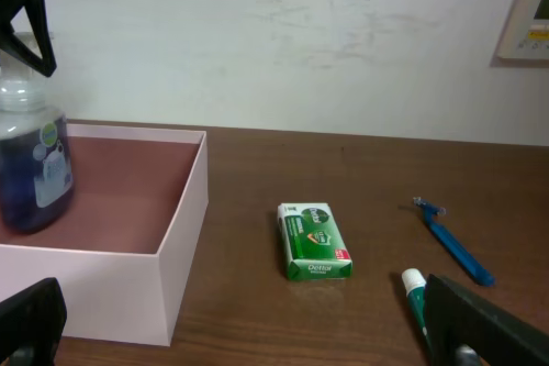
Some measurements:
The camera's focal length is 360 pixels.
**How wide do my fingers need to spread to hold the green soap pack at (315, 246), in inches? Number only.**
2.1

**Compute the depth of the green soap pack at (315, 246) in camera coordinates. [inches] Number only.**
12.8

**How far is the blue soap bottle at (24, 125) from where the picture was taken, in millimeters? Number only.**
300

